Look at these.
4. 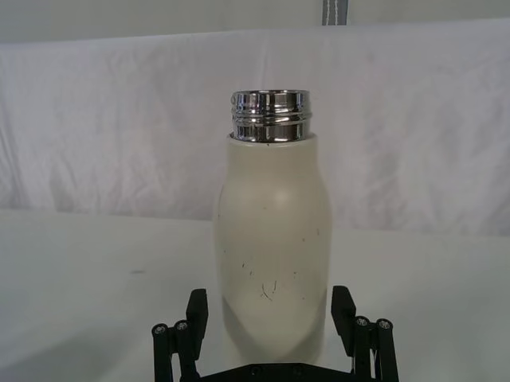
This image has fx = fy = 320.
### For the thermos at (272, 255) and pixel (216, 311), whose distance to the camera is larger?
pixel (216, 311)

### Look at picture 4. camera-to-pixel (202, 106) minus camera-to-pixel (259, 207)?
39.7 cm

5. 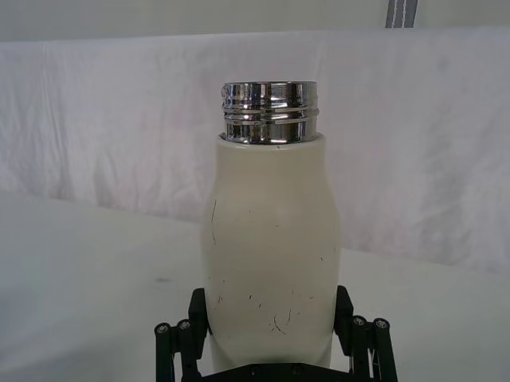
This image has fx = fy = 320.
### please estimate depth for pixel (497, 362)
27.3 cm

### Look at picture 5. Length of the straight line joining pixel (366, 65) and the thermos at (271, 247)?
40.4 cm

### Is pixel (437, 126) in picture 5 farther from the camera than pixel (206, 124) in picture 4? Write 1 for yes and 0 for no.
0

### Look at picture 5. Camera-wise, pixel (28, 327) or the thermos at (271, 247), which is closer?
the thermos at (271, 247)

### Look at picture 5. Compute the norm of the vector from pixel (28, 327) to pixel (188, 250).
20.1 cm

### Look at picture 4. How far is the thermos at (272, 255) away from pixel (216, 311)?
21.4 cm

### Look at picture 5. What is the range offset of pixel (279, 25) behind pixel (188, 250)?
23.0 cm

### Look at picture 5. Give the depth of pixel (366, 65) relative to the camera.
44.2 cm

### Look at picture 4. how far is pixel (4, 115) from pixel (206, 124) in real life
42.4 cm

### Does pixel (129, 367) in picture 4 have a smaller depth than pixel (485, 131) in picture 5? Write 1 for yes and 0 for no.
1

